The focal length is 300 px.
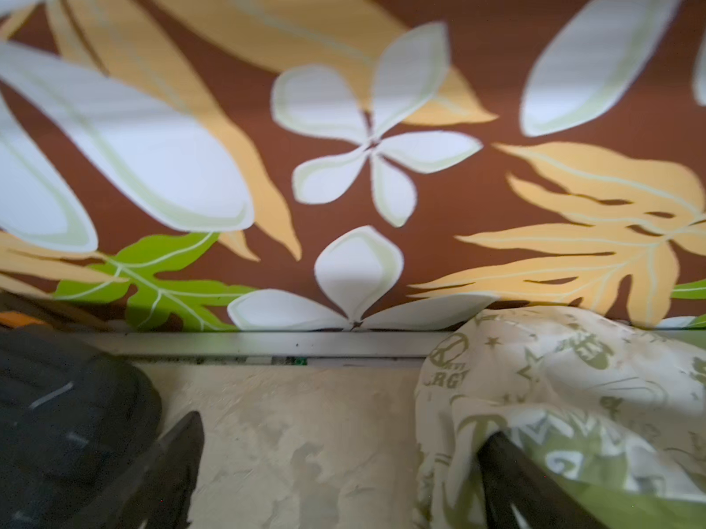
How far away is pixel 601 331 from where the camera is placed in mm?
220

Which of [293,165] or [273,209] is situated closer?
[293,165]

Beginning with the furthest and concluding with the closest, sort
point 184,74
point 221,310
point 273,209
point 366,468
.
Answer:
1. point 221,310
2. point 366,468
3. point 273,209
4. point 184,74

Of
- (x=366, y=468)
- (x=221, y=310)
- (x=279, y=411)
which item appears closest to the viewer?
(x=366, y=468)

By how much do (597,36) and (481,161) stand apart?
56 mm

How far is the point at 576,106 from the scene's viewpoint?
13.6cm

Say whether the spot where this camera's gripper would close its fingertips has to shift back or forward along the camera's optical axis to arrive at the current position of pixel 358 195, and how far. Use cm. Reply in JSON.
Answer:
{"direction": "forward", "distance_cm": 7.4}

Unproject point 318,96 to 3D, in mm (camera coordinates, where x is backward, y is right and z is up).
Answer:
(-129, -16, 69)

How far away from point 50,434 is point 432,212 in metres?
0.243

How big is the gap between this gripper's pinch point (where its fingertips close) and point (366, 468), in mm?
128

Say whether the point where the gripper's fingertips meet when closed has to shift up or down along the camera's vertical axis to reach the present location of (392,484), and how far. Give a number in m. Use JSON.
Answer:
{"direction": "down", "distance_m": 0.082}

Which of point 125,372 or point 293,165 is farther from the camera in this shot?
point 125,372

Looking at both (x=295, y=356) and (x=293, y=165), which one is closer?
(x=293, y=165)

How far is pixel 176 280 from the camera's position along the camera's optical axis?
0.228 meters

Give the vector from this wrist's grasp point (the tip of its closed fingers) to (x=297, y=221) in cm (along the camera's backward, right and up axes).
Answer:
(-8.8, -2.9, 7.5)

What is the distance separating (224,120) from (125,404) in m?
0.172

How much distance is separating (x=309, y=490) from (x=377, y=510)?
44mm

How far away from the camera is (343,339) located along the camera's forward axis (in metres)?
0.269

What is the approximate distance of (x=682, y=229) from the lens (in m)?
0.190

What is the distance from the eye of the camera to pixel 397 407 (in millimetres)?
220

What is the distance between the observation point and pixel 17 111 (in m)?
0.129

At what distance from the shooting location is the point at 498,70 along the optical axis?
0.124 metres

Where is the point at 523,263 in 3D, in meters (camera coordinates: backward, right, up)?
(-0.214, 0.116, 0.001)

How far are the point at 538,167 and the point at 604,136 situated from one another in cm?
2.7

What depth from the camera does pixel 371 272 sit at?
0.221 meters

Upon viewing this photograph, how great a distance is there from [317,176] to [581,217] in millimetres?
156

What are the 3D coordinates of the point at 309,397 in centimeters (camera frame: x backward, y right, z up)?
(-22.5, -3.4, -9.5)
